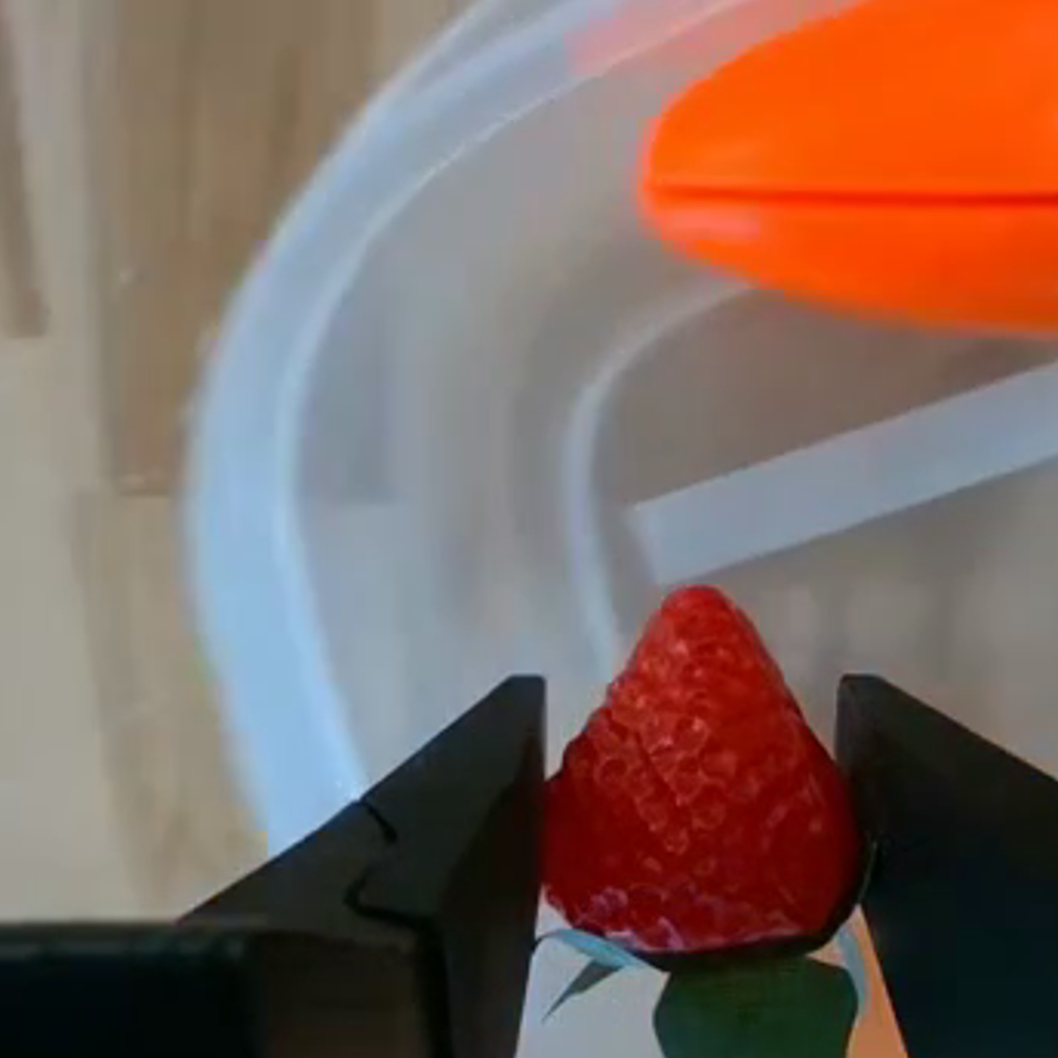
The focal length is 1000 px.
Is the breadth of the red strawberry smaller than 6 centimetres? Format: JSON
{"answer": true}
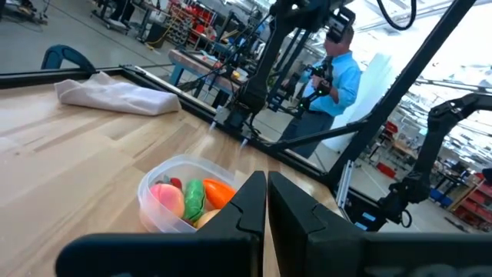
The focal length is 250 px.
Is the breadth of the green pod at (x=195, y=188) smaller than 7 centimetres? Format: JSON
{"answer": true}
